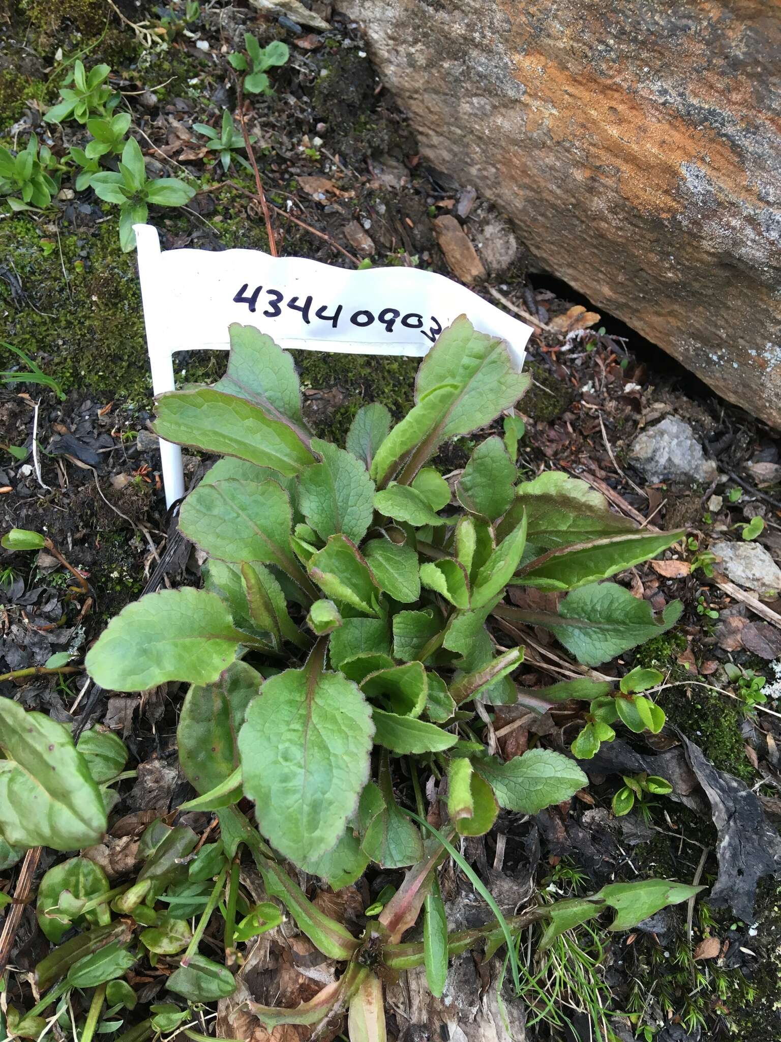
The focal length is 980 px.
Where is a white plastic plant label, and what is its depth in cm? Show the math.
Pixel: (295, 312)
Endpoints: (145, 312), (529, 327)
Apparent size = √((529 - 145)² + (327 - 312)²) = 384 px
Physical size ≈ 10.5 cm
Distance from the camera = focal length × physical size / apparent size = 980 × 10.5 / 384 = 26.8 cm
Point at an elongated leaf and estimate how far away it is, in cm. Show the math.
Pixel: (305, 757)
Endpoints: (297, 860), (316, 652)
Apparent size = √((316 - 297)² + (860 - 652)²) = 209 px
Physical size ≈ 4.6 cm
Distance from the camera = focal length × physical size / apparent size = 980 × 4.6 / 209 = 21.6 cm
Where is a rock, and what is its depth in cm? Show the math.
Pixel: (670, 453)
Endpoints: (634, 441), (716, 470)
Apparent size = √((716 - 634)² + (470 - 441)²) = 87 px
Physical size ≈ 2.9 cm
Distance from the camera = focal length × physical size / apparent size = 980 × 2.9 / 87 = 32.7 cm
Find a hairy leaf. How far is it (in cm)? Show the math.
Pixel: (164, 641)
Endpoints: (85, 664), (231, 622)
Apparent size = √((231 - 85)² + (664 - 622)²) = 152 px
Physical size ≈ 3.5 cm
Distance from the camera = focal length × physical size / apparent size = 980 × 3.5 / 152 = 22.6 cm
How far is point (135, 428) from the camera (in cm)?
29.1
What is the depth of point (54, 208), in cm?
30.4
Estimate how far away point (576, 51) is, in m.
0.283
